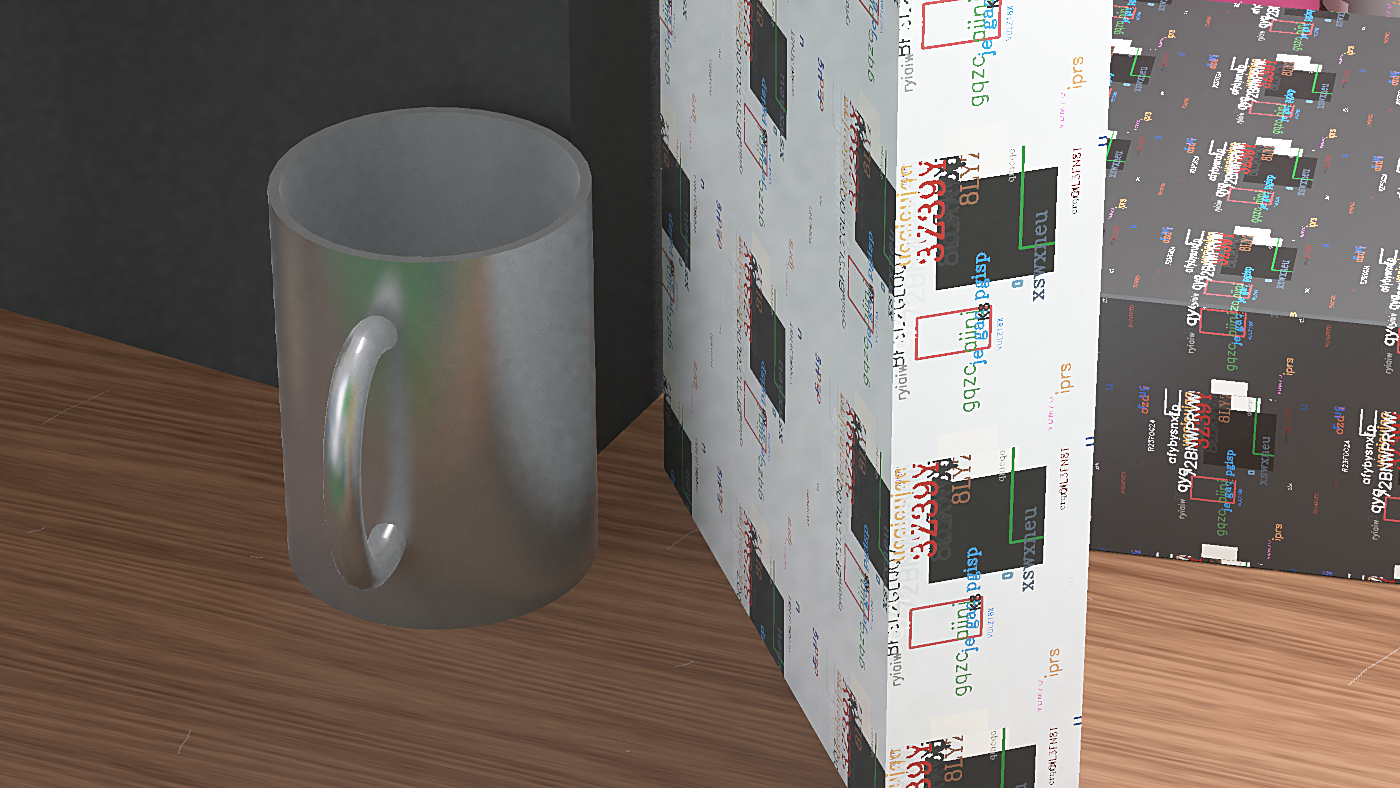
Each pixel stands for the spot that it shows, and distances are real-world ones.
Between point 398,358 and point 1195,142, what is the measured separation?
249 mm

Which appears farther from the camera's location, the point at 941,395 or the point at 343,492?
the point at 343,492

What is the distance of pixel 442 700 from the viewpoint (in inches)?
50.47

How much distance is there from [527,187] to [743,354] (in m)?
0.088

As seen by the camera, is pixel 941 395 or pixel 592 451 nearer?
pixel 941 395

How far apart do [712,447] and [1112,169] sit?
0.460ft

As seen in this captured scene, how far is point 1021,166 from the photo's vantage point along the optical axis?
3.714 feet

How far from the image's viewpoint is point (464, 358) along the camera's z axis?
49.91 inches

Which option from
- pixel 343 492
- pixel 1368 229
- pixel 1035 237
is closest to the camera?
pixel 1035 237

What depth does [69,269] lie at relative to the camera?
1.437 m

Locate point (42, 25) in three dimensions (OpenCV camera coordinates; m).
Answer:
(-0.188, -0.105, 1.397)

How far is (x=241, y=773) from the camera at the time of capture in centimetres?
125.4

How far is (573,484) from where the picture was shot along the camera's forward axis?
1.312 meters

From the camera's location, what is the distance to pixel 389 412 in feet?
4.188

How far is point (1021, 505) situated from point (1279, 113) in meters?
0.248

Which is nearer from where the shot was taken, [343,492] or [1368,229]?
[343,492]

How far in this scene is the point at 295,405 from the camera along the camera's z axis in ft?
4.259

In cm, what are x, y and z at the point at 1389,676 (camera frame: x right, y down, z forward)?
(18.2, 7.5, 128.9)

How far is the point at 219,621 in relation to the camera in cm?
131.4

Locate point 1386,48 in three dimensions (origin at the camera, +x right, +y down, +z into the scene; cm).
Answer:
(20.0, -10.1, 142.1)

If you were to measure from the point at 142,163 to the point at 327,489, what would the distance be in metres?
0.190

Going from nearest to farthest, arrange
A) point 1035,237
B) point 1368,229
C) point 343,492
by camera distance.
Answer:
point 1035,237 → point 343,492 → point 1368,229

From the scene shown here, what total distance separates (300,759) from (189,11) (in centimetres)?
23.2
